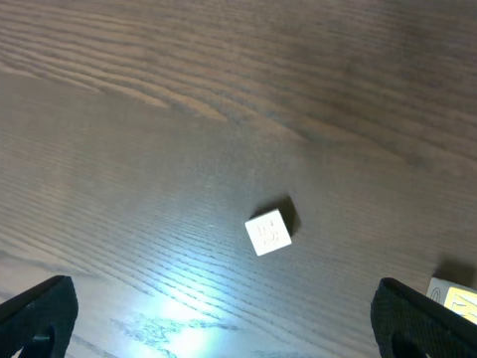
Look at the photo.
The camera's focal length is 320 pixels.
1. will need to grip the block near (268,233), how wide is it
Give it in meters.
About 0.030 m across.
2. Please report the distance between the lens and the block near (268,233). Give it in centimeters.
That's 27.0 cm.
